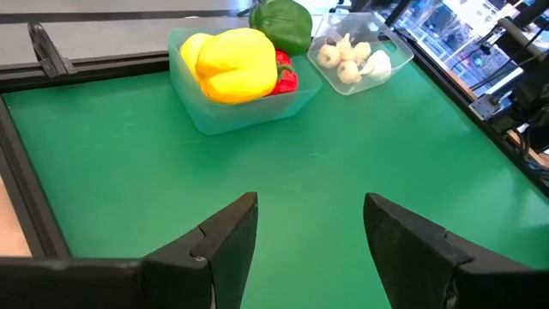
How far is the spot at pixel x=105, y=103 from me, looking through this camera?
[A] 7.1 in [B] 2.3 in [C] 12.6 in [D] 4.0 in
C
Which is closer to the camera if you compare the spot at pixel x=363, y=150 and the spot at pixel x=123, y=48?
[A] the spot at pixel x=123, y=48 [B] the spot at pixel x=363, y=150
B
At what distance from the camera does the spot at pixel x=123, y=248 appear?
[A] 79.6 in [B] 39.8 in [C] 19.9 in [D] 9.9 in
D
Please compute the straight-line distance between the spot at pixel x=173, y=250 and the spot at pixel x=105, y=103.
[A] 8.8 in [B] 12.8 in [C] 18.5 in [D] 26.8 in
B
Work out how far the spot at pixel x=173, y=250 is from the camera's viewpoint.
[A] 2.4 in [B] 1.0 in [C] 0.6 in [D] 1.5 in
A
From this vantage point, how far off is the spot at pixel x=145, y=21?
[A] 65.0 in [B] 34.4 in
A
